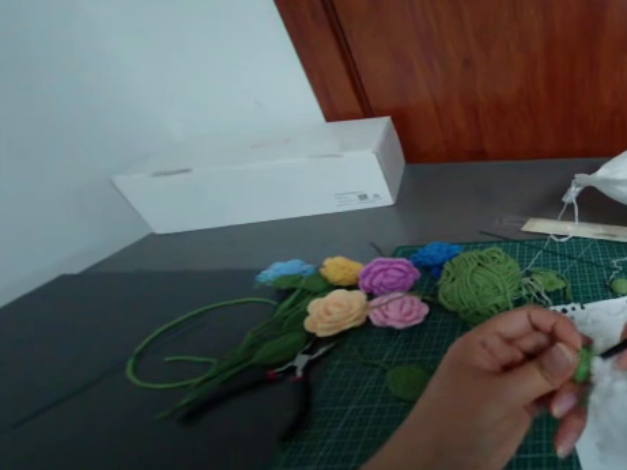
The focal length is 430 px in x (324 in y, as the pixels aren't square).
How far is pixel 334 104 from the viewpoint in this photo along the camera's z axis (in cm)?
88.9

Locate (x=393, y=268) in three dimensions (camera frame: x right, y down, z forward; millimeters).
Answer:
(74, 50, 485)

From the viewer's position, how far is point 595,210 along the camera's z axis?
2.487 feet

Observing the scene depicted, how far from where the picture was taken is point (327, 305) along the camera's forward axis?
1.603 feet

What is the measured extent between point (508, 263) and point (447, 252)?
9.6 cm

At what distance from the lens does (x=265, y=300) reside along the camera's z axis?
1.887 feet

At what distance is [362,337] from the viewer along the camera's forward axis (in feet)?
1.551

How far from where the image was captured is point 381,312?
451mm

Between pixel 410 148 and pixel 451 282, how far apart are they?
0.581 m

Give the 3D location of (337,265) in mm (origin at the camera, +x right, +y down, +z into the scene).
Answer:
(23, 45, 535)

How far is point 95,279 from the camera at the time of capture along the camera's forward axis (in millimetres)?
768

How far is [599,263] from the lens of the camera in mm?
427

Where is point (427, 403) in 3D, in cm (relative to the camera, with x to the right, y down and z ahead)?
(5.5, 11.7, 24.5)

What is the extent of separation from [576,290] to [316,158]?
0.450 metres

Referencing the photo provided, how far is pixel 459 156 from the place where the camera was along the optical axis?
874 mm
